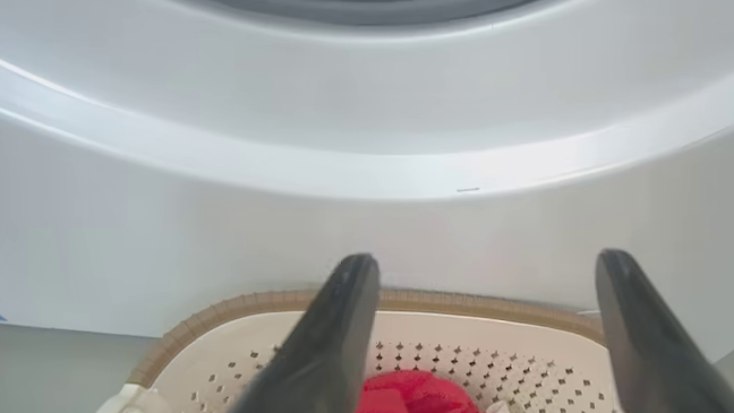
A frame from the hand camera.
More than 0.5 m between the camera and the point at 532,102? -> Nope.
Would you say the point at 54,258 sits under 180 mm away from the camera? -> Nope.
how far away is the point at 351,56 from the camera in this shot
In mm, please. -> 229 mm.
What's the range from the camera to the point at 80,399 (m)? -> 0.454 m.
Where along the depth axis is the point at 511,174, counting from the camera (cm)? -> 25.2 cm.
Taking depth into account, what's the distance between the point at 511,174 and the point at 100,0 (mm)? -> 180 mm.
